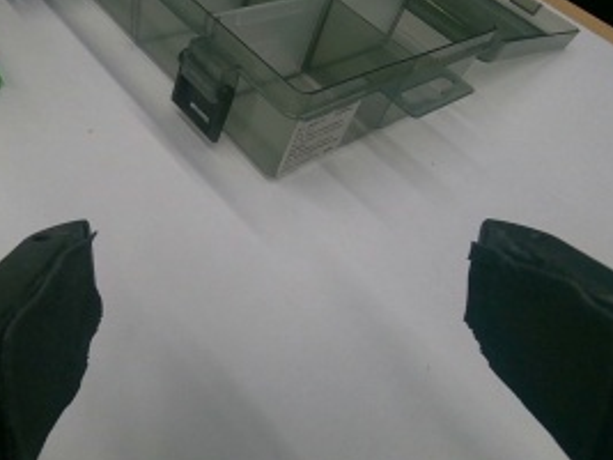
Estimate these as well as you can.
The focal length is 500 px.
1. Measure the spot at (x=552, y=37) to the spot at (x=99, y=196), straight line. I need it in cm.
29 cm.
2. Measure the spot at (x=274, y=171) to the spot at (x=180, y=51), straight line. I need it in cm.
6 cm.
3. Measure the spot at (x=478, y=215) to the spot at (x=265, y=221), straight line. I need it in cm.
9 cm.
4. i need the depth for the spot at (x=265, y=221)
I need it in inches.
7 in.
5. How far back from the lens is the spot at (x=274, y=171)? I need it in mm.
187 mm.
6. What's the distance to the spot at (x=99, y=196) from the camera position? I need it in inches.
6 in.
